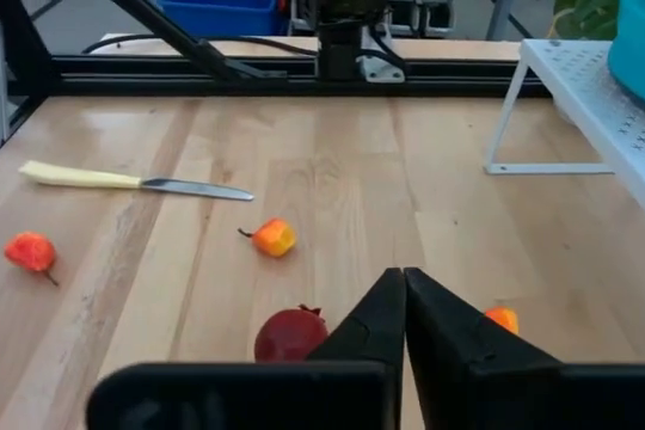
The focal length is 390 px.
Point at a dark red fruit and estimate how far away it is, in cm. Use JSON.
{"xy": [294, 332], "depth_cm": 23.6}
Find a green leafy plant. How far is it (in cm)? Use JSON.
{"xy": [585, 22], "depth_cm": 36.4}
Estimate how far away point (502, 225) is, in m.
0.363
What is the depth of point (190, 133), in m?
0.437
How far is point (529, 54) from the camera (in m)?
0.314
